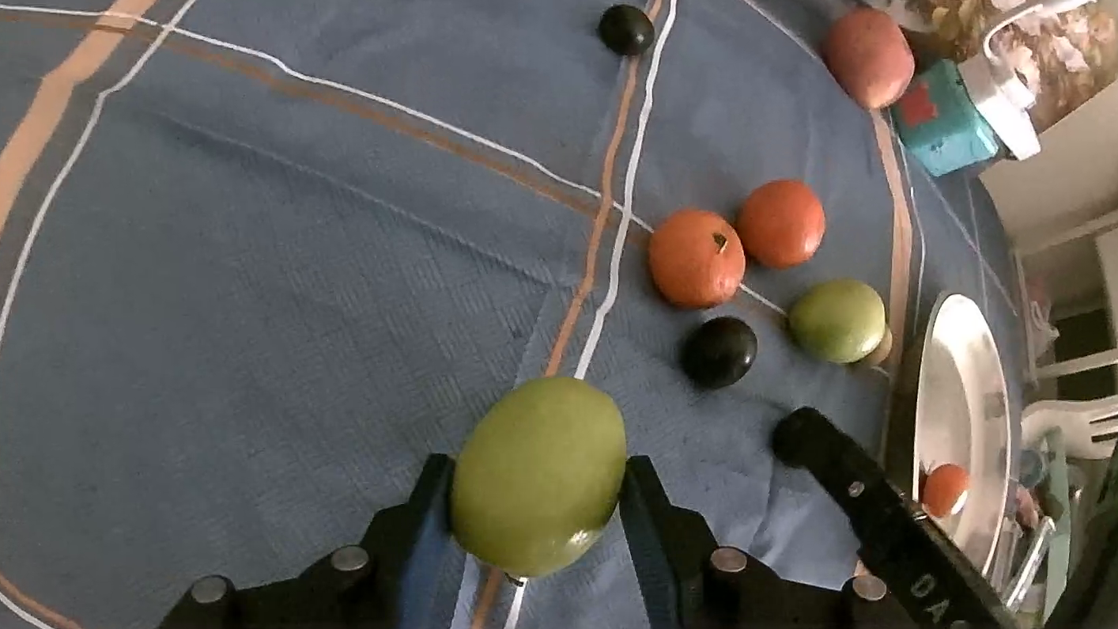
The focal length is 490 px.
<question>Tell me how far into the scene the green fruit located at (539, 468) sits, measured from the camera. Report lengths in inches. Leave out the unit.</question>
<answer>3.9</answer>
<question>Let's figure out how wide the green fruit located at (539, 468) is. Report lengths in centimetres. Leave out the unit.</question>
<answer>3.6</answer>
